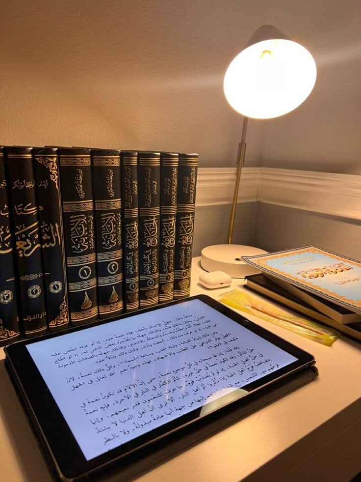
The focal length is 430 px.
What distance separates the desk lamp from the camera?
A. 63 centimeters
B. 121 centimeters
C. 17 centimeters
D. 33 centimeters
A
distance camera the tablet case located at x=184, y=434
A. 37 centimeters
B. 21 centimeters
C. 66 centimeters
D. 12 centimeters
A
Figure out the length of the hardcover book located at x=27, y=239.
A. 21 centimeters
B. 6 centimeters
C. 9 centimeters
D. 14 centimeters
A
How far away from the viewer does the lamp stand sit?
A. 35 centimeters
B. 75 centimeters
B
